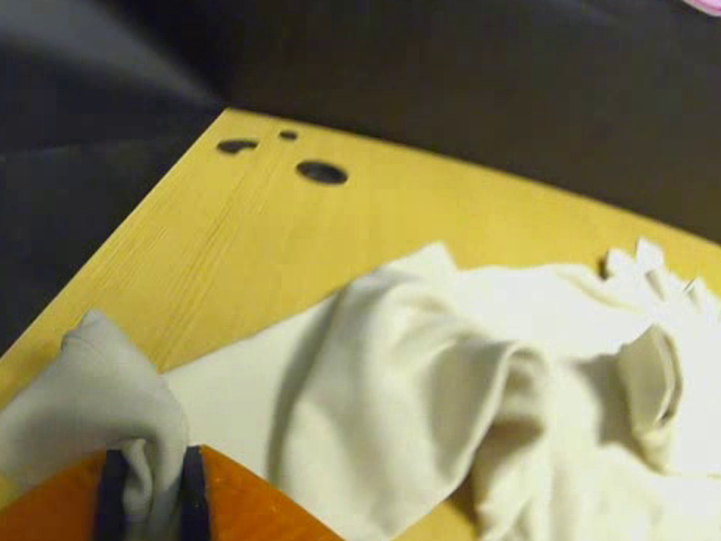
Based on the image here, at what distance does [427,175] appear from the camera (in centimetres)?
55.2

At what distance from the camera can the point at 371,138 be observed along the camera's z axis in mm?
611

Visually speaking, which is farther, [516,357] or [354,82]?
[354,82]

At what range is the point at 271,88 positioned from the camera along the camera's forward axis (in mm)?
559

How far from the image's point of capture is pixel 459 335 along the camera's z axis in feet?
0.917

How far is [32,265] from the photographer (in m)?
0.546

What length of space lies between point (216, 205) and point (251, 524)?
340mm

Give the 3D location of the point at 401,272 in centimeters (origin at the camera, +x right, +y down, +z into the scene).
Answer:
(3.0, 0.2, 35.8)

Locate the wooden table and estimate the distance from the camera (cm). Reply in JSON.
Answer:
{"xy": [252, 227], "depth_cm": 38.5}

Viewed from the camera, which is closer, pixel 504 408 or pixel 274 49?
pixel 504 408

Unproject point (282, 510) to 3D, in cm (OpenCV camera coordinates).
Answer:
(-1.3, 6.7, 11.1)

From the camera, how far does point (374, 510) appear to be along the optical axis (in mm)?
202

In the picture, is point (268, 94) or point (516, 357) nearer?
point (516, 357)

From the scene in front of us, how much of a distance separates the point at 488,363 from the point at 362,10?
0.417m

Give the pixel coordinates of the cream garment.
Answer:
[563, 446]

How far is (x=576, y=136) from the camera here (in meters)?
0.571

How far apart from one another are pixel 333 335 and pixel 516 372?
10.5 centimetres

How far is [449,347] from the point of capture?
270 millimetres

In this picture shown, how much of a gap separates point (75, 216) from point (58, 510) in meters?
0.575
